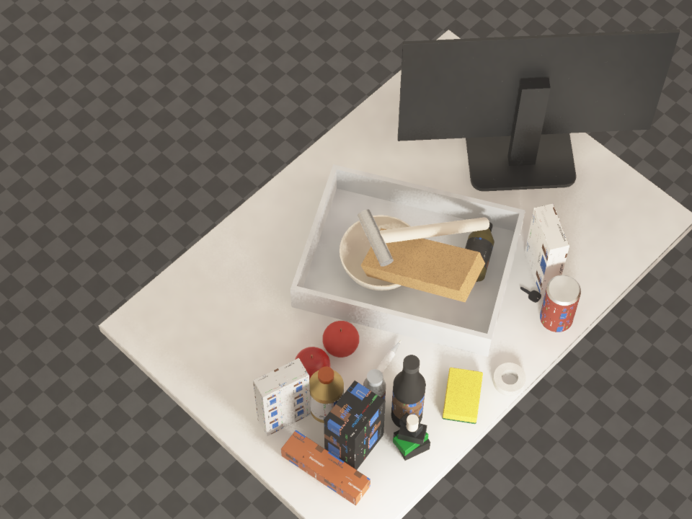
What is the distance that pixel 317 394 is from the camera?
2811 millimetres

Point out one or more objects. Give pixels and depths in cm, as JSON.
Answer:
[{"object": "sponge", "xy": [462, 396], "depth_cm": 290.6}, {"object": "cylinder", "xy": [412, 422], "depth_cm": 275.6}]

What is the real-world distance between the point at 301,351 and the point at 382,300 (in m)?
0.214

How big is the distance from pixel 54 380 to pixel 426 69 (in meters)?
1.497

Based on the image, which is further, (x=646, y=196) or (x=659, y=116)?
(x=659, y=116)

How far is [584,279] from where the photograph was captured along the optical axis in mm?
3060

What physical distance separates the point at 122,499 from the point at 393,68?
4.862ft

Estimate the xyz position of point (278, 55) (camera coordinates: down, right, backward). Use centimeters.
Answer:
(-58.9, -19.5, -441.8)

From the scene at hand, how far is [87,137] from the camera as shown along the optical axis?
4.277 meters

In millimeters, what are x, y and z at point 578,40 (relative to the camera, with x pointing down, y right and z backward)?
(-411, 436, -2866)

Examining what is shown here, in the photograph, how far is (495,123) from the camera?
121.63 inches

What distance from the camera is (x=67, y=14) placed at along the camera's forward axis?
14.733 feet

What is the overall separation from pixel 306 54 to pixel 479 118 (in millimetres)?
1437

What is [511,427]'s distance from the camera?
3844 mm

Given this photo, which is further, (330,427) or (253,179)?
(253,179)

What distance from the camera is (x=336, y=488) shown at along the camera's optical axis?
2815 millimetres

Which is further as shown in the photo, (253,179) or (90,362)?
(253,179)

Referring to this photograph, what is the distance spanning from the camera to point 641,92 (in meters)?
3.024
